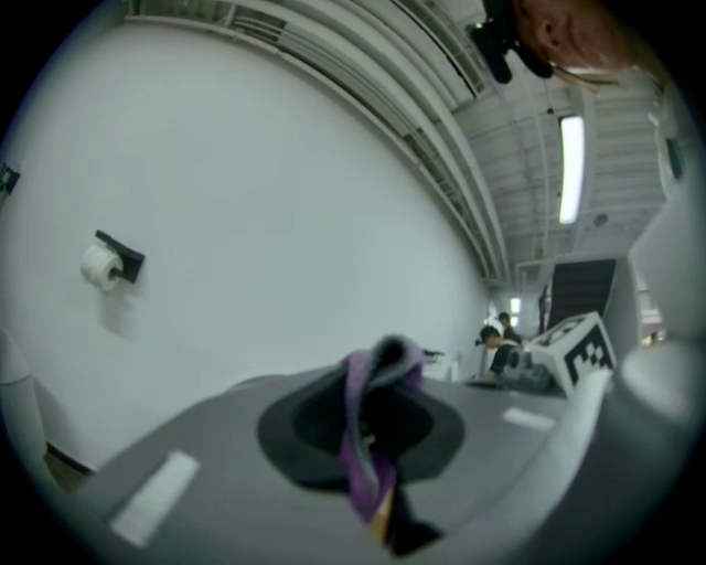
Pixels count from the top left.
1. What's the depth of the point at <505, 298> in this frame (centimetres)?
334 cm.
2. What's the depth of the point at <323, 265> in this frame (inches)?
I'd estimate 27 in.
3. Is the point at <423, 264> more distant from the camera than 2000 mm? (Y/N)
N
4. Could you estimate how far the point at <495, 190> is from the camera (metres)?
Maybe 1.40 m.
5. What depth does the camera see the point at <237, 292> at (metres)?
Its depth is about 0.49 m.
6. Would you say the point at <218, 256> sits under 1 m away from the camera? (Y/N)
Y
